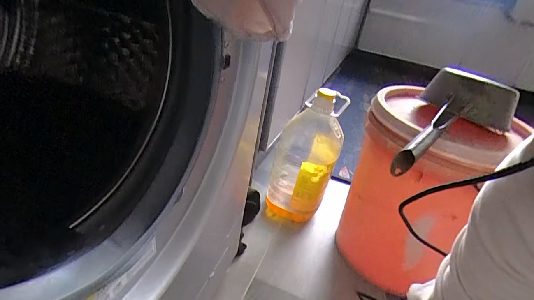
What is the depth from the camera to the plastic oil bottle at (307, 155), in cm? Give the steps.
Edges: (328, 88), (285, 218)
Physical size across the view: about 34.6 cm
Apparent size = sqrt((328 - 285)^2 + (218 - 88)^2) = 137 px
Focal length: about 320 px
Depth = focal length * physical size / apparent size = 320 * 34.6 / 137 = 80.8 cm
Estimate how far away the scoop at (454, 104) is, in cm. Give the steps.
Edges: (445, 67), (398, 176)
Physical size across the view: about 19.5 cm
Apparent size = sqrt((445 - 398)^2 + (176 - 67)^2) = 119 px
Depth = focal length * physical size / apparent size = 320 * 19.5 / 119 = 52.4 cm
